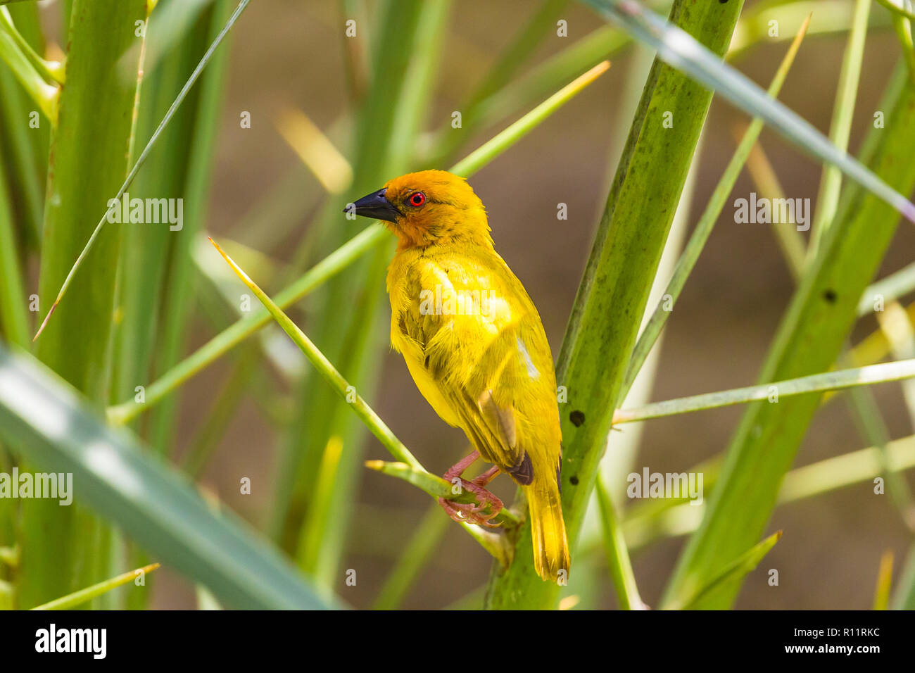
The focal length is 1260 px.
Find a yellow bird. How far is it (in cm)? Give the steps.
Pixel: (476, 349)
Edge pixels: (410, 173), (558, 577)
Size in pixels = sqrt((558 - 410)^2 + (577 - 173)^2) = 430 px
Real size: about 14.0 cm
Depth = focal length * real size / size in pixels = 1260 * 14.0 / 430 = 41.0 cm
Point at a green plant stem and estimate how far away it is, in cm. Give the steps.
Pixel: (338, 258)
Edge pixels: (112, 419), (606, 67)
Size in pixels = sqrt((606 - 112)^2 + (419 - 67)^2) = 607 px
Real size: about 17.8 cm
Depth = focal length * real size / size in pixels = 1260 * 17.8 / 607 = 36.9 cm
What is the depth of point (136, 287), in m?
0.441
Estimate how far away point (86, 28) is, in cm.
34.0
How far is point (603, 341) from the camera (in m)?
0.342
